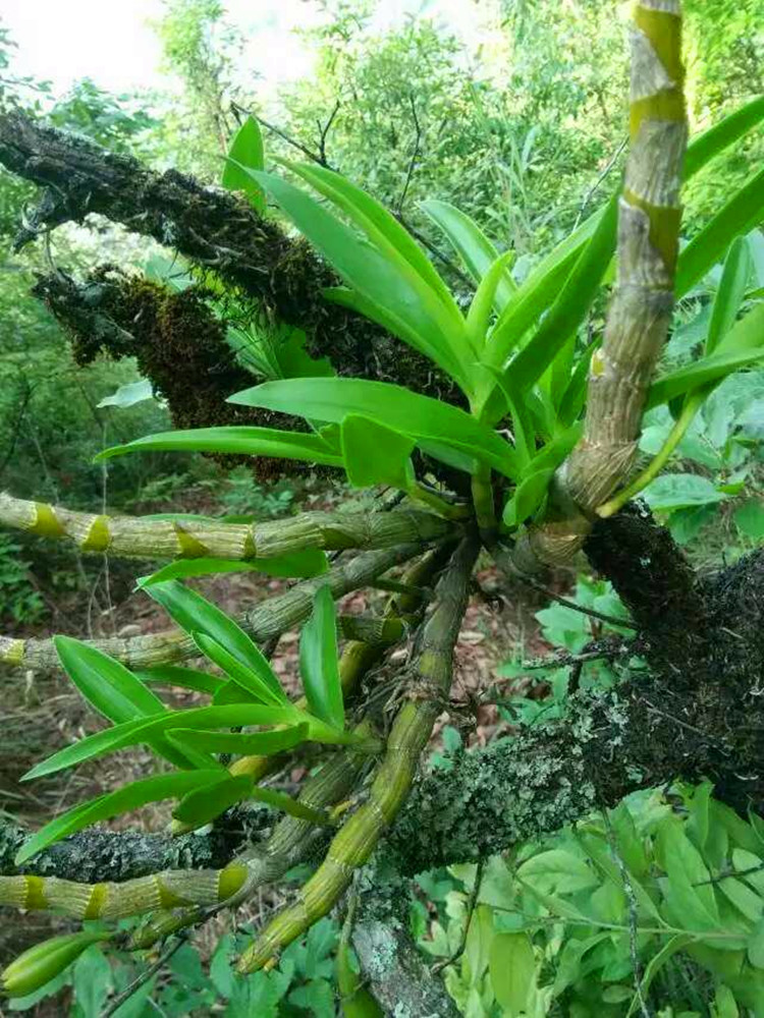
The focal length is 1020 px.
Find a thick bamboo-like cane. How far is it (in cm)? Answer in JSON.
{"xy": [386, 775], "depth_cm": 52.7}
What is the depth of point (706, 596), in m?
0.61
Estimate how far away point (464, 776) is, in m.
0.61
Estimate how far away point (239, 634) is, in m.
0.53
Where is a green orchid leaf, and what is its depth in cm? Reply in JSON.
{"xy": [386, 412], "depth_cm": 46.9}
